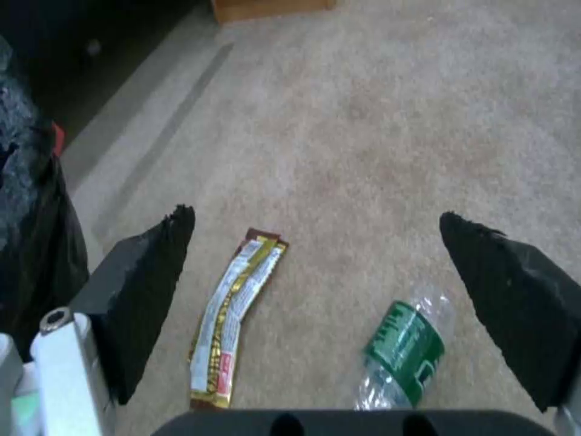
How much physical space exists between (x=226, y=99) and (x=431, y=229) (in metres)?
0.517

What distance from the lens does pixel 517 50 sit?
542mm

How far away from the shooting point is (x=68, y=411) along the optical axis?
5.5 cm

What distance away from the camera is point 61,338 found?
6.4 centimetres

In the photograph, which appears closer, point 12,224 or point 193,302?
point 12,224

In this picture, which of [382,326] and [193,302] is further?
[193,302]

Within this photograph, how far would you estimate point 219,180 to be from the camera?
552 millimetres

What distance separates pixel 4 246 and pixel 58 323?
135mm

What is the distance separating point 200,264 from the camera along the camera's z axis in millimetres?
455

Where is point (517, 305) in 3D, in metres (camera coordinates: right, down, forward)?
(0.065, 0.019, 0.084)

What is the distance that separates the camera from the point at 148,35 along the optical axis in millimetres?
1117

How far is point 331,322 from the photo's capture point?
35.7 centimetres

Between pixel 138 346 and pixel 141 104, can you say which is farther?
pixel 141 104

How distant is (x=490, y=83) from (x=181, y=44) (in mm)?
895

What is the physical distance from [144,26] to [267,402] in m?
1.265

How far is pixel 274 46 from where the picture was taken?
79.9cm

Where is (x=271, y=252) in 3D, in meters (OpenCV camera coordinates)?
(-0.029, 0.037, 0.423)

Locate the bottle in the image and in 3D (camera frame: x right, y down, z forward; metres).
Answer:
(405, 347), at (0.102, 0.087, 0.265)
